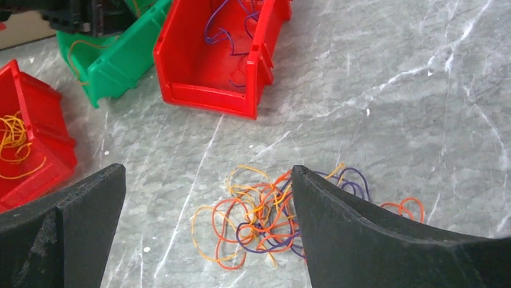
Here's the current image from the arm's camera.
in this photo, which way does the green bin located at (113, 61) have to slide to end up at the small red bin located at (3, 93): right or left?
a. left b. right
a.
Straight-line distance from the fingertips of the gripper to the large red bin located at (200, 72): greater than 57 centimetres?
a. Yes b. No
b.
